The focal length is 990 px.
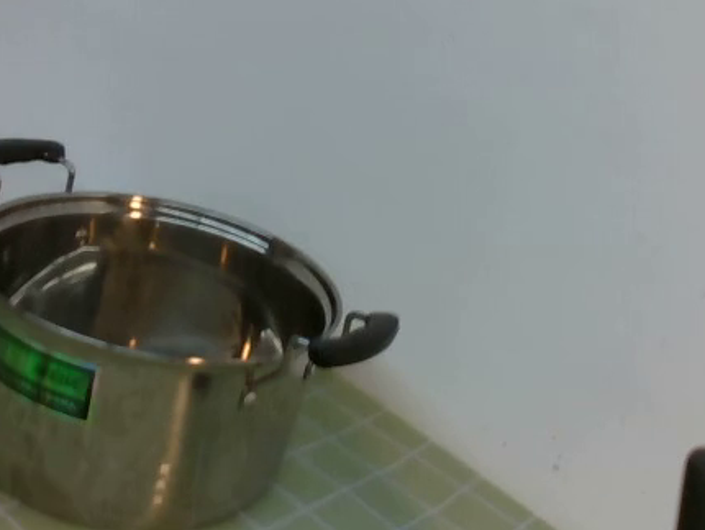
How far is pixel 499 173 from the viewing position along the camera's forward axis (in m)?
0.70

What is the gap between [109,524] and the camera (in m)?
0.57

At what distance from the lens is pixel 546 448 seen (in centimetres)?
71.0

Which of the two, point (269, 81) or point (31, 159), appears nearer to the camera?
point (31, 159)

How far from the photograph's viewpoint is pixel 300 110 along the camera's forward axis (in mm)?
822

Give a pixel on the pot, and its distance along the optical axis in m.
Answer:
[135, 361], 0.522 m

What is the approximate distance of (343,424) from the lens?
0.74 metres

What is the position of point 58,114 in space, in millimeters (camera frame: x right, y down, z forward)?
(-306, -157, 1039)

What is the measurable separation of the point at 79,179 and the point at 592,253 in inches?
22.82

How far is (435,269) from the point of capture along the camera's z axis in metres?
0.76

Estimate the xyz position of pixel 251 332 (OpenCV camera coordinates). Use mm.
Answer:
(-72, 48, 715)

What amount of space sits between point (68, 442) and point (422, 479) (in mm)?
261

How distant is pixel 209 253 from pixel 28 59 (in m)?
0.46

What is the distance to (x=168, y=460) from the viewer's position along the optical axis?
1.839ft

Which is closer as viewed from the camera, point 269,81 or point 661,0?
point 661,0

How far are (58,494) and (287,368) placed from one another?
14.6cm

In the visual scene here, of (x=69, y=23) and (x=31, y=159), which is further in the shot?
(x=69, y=23)

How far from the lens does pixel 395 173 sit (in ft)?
2.52
